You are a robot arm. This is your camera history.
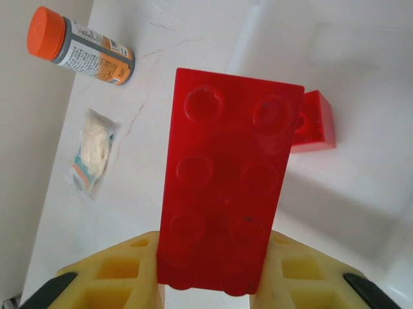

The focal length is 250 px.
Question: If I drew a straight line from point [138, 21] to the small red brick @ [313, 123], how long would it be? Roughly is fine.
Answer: Approx. 0.29 m.

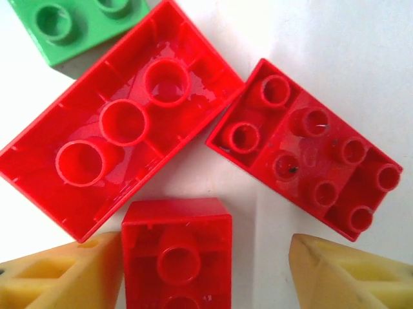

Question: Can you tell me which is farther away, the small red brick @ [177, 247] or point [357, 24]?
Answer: Point [357, 24].

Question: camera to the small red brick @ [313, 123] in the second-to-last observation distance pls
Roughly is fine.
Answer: Approx. 0.15 m.

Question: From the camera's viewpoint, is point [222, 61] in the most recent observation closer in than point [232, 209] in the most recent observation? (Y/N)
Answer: Y.

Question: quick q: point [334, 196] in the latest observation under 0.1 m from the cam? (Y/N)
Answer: Y.

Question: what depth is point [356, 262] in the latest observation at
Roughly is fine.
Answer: Approx. 0.07 m.

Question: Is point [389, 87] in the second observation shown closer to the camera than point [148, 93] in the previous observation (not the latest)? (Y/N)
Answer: Y.

